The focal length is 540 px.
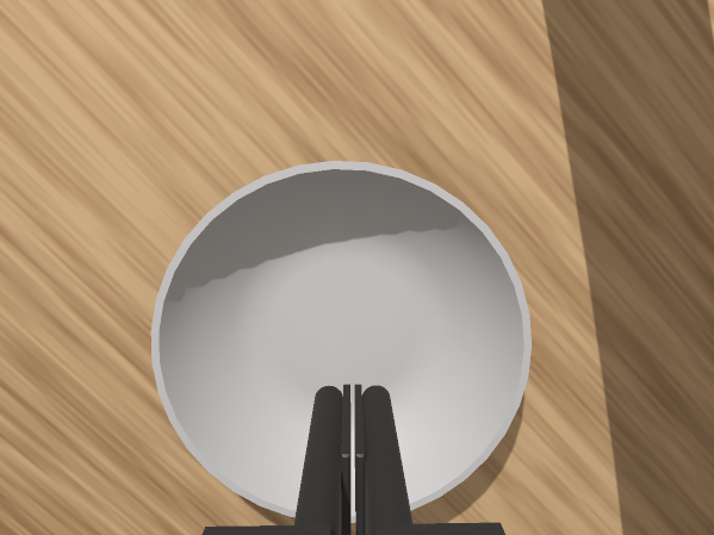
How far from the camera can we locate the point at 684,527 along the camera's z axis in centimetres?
26.3

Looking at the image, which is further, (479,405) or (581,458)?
(581,458)

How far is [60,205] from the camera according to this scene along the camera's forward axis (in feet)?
0.749

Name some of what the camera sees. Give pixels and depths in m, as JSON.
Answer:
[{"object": "bowl", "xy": [336, 317], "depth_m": 0.236}]

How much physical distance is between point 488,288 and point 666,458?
0.430 feet

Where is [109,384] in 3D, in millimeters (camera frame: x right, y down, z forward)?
(-112, 53, 244)

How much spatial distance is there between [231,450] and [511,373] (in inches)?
4.67

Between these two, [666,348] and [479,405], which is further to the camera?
[666,348]

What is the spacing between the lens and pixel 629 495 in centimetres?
25.9

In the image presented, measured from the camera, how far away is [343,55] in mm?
218

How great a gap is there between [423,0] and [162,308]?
158 mm

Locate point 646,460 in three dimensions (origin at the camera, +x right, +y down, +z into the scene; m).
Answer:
(0.137, 0.091, 0.256)

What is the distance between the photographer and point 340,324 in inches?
9.30

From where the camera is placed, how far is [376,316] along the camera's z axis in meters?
0.236

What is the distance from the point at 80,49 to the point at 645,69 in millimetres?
229

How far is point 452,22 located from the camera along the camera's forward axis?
0.216m

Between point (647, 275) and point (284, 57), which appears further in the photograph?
point (647, 275)

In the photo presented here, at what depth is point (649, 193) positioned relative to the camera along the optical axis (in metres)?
0.231
